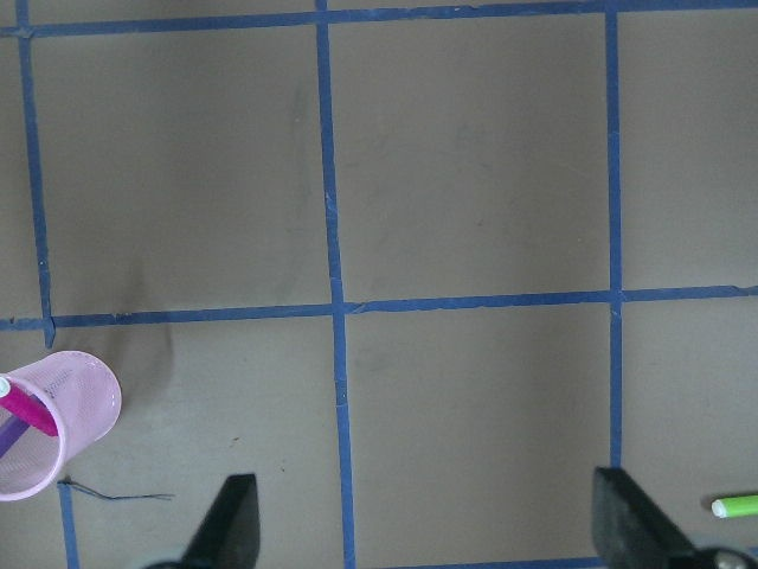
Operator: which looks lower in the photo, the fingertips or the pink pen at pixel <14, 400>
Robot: the fingertips
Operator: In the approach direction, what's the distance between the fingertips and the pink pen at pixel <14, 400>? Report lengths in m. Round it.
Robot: 0.21 metres
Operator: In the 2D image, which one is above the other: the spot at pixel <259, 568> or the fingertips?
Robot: the fingertips
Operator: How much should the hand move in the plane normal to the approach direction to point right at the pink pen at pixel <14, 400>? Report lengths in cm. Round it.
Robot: left: 26 centimetres / down: 4 centimetres
